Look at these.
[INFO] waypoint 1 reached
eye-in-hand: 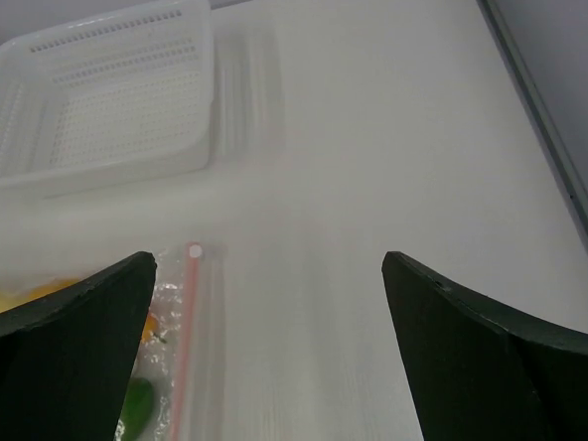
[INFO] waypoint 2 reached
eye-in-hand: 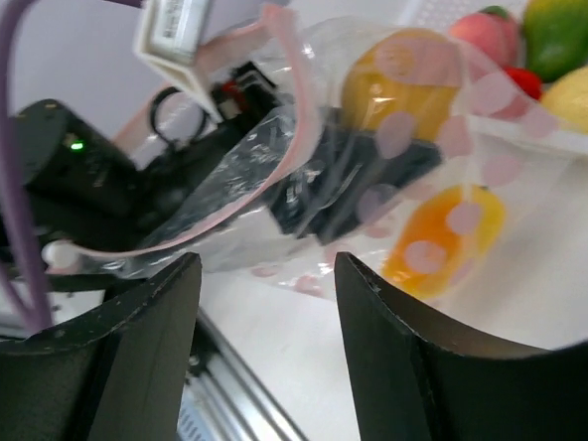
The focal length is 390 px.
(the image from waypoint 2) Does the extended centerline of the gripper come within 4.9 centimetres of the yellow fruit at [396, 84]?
no

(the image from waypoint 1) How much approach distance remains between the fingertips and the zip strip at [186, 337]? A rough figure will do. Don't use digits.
nine centimetres

